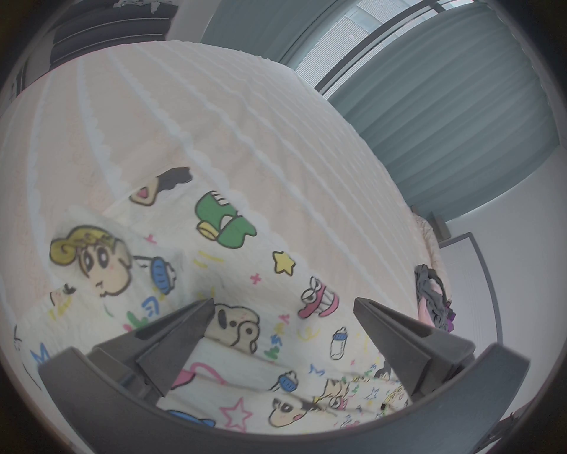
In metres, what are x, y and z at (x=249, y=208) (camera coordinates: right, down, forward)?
(-0.033, -0.018, 0.147)

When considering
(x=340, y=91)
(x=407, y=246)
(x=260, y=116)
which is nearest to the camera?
(x=260, y=116)

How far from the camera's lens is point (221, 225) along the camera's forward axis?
12.0 cm

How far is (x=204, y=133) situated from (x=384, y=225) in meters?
0.455

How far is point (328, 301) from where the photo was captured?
0.508 ft

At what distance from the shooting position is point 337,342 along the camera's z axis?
5.50 inches

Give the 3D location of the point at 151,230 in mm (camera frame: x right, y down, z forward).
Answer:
(-87, 2, 82)

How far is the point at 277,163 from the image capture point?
0.671 feet

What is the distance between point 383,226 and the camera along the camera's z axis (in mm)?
381

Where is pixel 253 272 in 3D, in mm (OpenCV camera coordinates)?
(-24, 36, 119)

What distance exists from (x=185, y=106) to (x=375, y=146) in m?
1.519

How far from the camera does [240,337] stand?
0.091 m

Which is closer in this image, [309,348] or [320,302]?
[309,348]

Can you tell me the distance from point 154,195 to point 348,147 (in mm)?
607

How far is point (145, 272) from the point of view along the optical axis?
69mm

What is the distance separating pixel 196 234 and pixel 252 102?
28.5 cm

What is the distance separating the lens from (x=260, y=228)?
0.473 feet

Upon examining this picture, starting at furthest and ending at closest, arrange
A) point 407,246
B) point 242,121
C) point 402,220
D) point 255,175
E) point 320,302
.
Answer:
1. point 402,220
2. point 407,246
3. point 242,121
4. point 255,175
5. point 320,302

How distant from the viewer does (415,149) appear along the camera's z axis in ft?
3.300

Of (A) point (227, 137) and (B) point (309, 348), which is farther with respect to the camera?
(A) point (227, 137)

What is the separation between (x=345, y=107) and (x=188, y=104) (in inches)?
57.03

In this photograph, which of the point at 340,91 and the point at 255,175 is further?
the point at 340,91

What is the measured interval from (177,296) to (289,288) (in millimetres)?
93
